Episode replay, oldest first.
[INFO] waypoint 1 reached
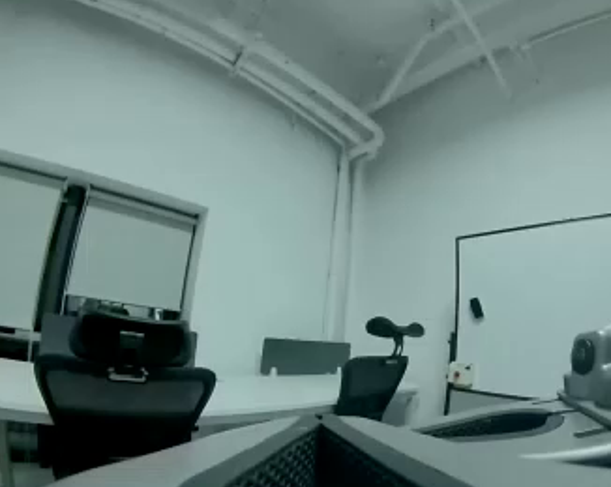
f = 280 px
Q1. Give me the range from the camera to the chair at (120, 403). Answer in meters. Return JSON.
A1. {"estimate_m": 0.64}

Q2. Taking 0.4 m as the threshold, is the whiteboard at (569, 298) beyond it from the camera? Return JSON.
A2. {"estimate": true}

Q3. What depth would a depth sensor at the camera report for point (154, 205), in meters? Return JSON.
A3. {"estimate_m": 1.65}

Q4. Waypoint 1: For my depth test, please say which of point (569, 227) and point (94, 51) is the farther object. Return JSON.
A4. {"estimate": "point (94, 51)"}

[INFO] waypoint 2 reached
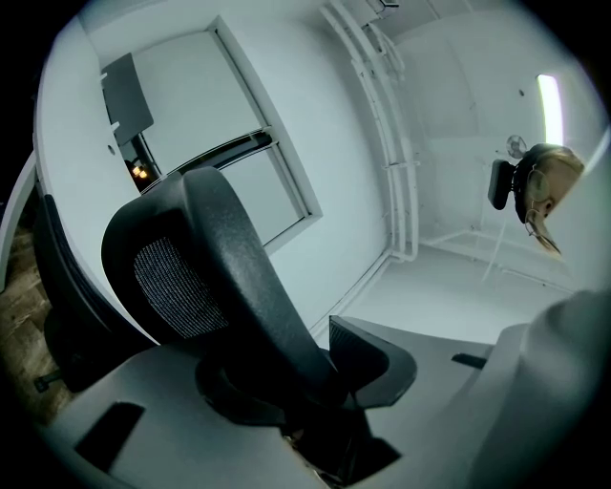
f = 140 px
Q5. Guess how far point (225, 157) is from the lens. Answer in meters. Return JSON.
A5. {"estimate_m": 0.87}

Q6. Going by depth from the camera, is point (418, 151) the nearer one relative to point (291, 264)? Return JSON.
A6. {"estimate": false}

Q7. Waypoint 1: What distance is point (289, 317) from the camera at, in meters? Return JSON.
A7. {"estimate_m": 1.93}

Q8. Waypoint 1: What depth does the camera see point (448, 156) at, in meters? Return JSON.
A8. {"estimate_m": 2.06}

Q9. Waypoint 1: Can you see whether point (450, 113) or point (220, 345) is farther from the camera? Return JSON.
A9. {"estimate": "point (450, 113)"}

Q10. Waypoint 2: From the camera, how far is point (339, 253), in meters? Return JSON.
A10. {"estimate_m": 1.45}

